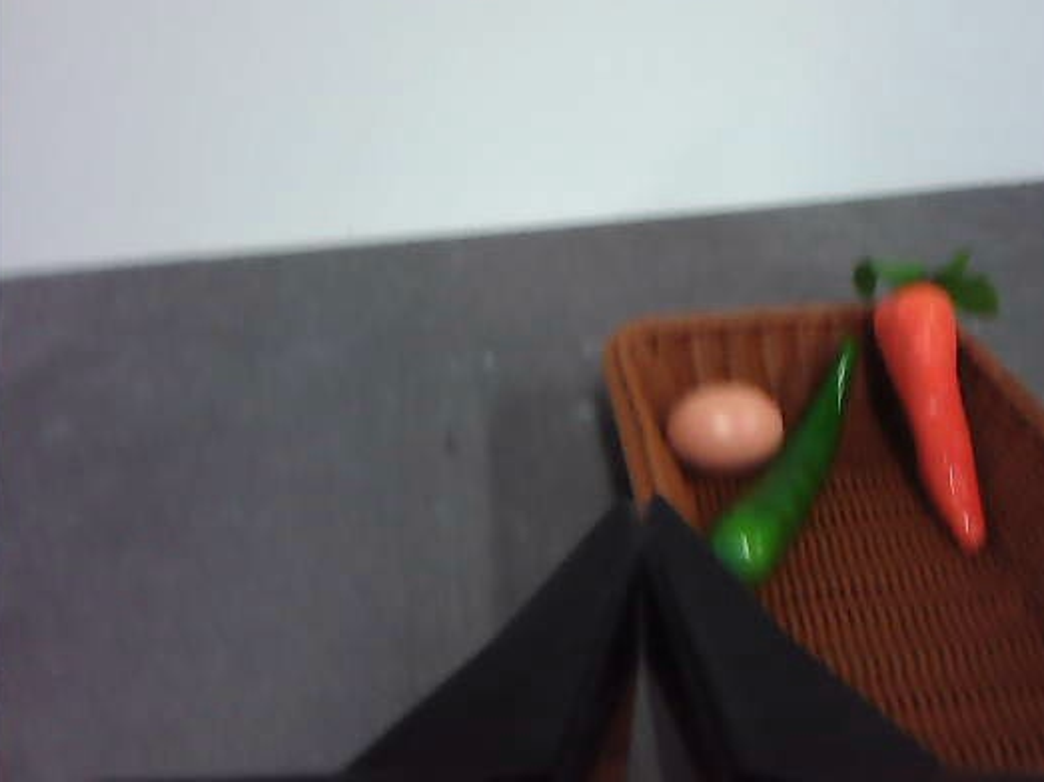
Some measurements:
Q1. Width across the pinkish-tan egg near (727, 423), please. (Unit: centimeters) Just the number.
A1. 5.8

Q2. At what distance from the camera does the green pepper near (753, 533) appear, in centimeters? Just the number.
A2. 37.6

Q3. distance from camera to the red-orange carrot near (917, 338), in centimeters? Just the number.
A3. 45.9

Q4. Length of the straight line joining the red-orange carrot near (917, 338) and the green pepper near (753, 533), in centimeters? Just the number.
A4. 14.7

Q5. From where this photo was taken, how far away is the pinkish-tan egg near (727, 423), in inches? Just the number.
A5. 17.4

